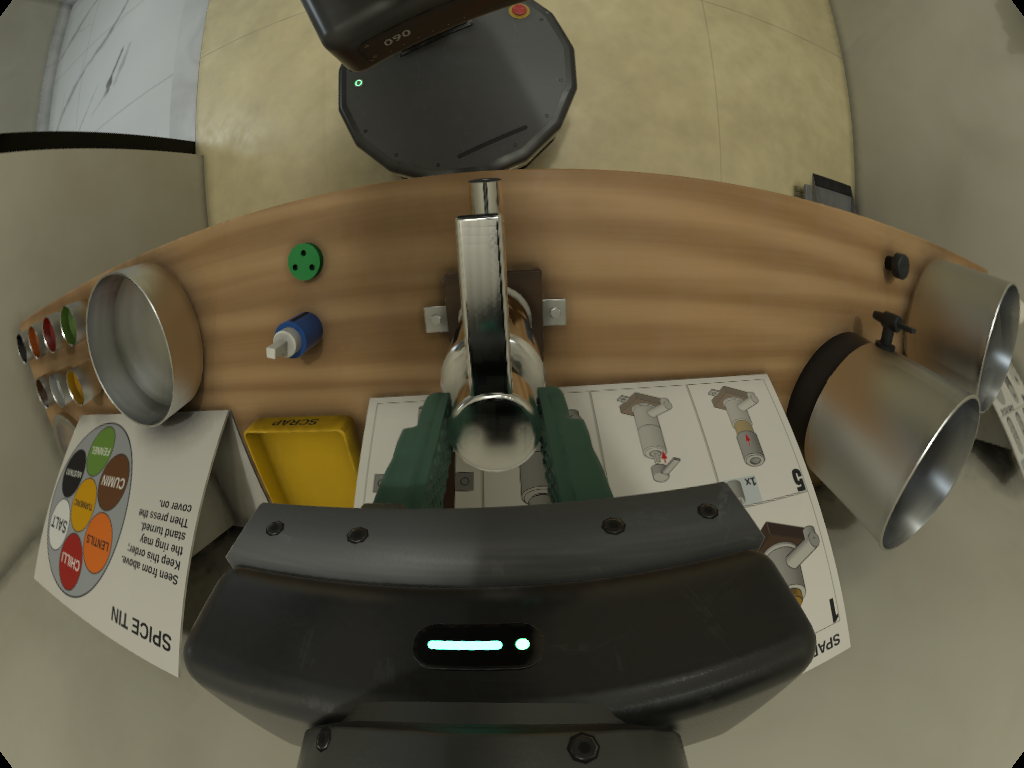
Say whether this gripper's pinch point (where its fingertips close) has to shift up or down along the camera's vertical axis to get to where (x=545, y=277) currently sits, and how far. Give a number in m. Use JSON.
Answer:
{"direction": "up", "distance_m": 0.102}

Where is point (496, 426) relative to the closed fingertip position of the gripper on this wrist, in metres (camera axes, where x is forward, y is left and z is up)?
(-0.022, -0.002, -0.005)

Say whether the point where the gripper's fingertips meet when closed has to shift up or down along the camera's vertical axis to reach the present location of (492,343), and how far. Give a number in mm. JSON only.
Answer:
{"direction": "up", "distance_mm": 25}

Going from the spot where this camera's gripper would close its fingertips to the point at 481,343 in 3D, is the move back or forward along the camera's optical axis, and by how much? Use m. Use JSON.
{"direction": "back", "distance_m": 0.033}

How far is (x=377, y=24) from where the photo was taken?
20.1 cm

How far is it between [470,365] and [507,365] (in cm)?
1.3

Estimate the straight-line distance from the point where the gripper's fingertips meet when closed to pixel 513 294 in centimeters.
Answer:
15.5

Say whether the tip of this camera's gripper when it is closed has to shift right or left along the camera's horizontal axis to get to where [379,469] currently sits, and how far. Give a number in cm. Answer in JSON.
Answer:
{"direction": "left", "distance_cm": 10.6}

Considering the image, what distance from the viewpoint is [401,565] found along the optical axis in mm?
61

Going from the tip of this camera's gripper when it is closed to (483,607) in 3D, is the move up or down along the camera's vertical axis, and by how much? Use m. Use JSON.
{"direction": "down", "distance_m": 0.024}

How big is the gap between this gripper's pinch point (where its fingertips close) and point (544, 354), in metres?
0.189

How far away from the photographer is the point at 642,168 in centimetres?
94.3

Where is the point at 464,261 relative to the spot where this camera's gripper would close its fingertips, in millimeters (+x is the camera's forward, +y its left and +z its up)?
(-43, 8, 52)

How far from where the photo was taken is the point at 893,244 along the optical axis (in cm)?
29.2

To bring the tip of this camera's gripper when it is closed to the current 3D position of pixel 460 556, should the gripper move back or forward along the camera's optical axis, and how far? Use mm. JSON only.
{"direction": "back", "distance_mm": 100}

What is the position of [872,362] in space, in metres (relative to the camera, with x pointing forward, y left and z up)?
(0.275, -0.385, 0.023)

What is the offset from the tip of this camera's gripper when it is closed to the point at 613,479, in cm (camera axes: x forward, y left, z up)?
(13.3, -9.0, -6.7)

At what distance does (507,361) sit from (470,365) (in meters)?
0.013

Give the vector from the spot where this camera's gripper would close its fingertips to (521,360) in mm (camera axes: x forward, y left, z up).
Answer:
(22, -12, 23)

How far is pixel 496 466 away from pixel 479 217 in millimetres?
93
